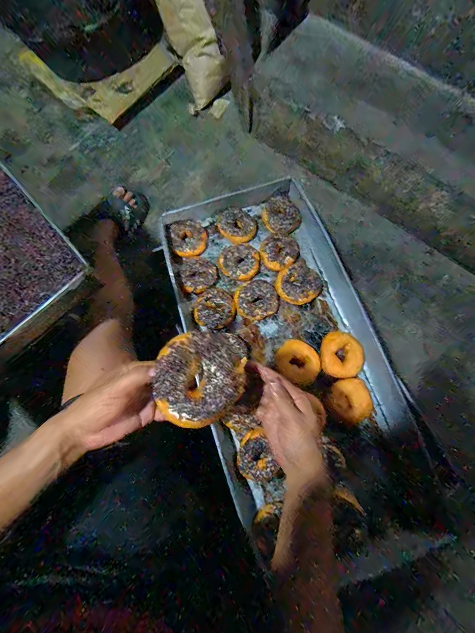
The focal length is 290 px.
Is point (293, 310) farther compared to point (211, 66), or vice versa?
point (211, 66)

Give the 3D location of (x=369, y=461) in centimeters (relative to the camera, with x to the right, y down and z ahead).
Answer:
(28.5, 31.2, 63.2)

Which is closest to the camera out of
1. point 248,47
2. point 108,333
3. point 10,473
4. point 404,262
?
point 10,473

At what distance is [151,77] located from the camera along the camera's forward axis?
3.234 ft

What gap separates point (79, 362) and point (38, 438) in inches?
8.11

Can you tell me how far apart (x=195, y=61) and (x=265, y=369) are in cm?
110.6

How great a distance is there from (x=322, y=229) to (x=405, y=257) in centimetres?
30.9

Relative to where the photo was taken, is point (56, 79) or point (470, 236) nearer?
point (470, 236)

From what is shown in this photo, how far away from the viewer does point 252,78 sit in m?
0.872

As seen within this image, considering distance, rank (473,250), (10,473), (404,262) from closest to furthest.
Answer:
1. (10,473)
2. (473,250)
3. (404,262)

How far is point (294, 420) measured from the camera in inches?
14.52

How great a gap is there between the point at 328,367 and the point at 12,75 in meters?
1.288

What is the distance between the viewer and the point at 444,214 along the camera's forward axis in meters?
0.775

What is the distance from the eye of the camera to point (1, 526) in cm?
28.7

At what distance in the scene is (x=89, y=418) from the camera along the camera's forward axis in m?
0.314

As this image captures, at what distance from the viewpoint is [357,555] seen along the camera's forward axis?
1.663ft

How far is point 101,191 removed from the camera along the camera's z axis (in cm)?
102.5

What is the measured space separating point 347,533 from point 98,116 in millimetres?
1344

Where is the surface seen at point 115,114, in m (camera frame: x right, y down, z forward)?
(-0.409, -0.681, 0.983)

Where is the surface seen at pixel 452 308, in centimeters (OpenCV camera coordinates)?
(55.5, -2.1, 75.5)

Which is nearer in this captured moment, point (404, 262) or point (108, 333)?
point (108, 333)

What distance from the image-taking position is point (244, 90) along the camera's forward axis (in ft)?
2.952

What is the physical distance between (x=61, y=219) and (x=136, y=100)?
480mm
